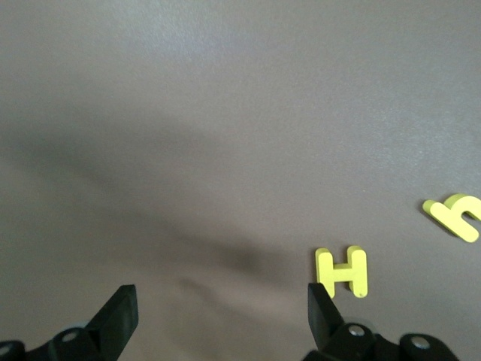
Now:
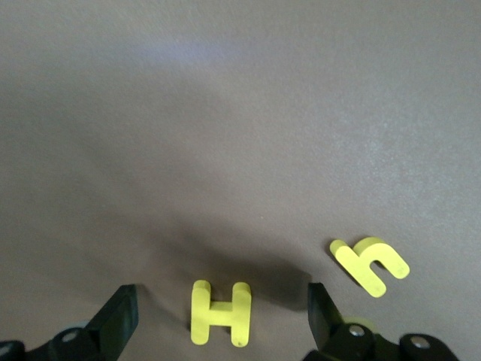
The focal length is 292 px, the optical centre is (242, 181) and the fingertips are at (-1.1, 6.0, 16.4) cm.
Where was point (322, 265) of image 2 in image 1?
[418, 222]
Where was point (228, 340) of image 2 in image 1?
[351, 292]
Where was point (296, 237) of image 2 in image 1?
[392, 202]
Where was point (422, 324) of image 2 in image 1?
out of view
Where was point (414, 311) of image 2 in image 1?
out of view
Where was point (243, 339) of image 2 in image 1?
[363, 291]
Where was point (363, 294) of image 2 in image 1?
[457, 242]
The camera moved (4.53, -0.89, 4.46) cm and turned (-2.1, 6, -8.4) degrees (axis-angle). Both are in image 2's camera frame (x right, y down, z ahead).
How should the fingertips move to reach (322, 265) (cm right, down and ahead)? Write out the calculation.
In image 1: (418, 222)
Lens distortion: small
Corrected for the turn = (418, 222) rotated by (2.1, -6, 8.4) degrees = (371, 231)
Disparity in x = 371 − 322 = 49 px
Pixels from centre = 371 − 242 = 129 px
Depth = (focal length × move right − pixels from centre × move ahead) ÷ disparity = (292 × 4.53 − 129 × 4.46) ÷ 49 = (1322.76 − 575.34) ÷ 49 = 747.42 ÷ 49 = 15.3 cm
Right of the camera = (x − centre x) × depth ÷ focal length = (322 − 242) × 15.3 ÷ 292 = 4.2 cm
Down from the camera = (y − centre y) × depth ÷ focal length = (265 − 181) × 15.3 ÷ 292 = 4.4 cm
Offset = (right, down, depth) − fingertips = (4.2, 4.4, 15.3) − (-1.1, 6.0, 16.4) = (5.3, -1.6, -1.1) cm
Between the fingers? no
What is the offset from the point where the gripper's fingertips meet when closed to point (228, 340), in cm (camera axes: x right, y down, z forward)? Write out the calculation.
In image 1: (351, 292)
Lens distortion: small
Corrected for the turn = (351, 292) rotated by (2.1, -6, 8.4) degrees = (301, 289)
Disparity in x = 301 − 228 = 73 px
Pixels from centre = 301 − 242 = 59 px
Depth = (focal length × move right − pixels from centre × move ahead) ÷ disparity = (292 × 4.53 − 59 × 4.46) ÷ 73 = (1322.76 − 263.14) ÷ 73 = 1059.62 ÷ 73 = 14.5 cm
Right of the camera = (x − centre x) × depth ÷ focal length = (228 − 242) × 14.5 ÷ 292 = -0.7 cm
Down from the camera = (y − centre y) × depth ÷ focal length = (340 − 181) × 14.5 ÷ 292 = 7.9 cm
Offset = (right, down, depth) − fingertips = (-0.7, 7.9, 14.5) − (-1.1, 6.0, 16.4) = (0.4, 1.9, -1.9) cm
Between the fingers? maybe
